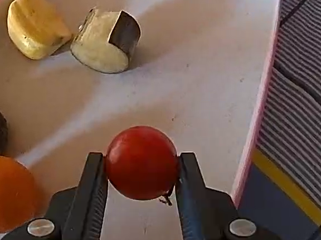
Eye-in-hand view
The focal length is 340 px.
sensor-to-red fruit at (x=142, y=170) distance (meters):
0.11
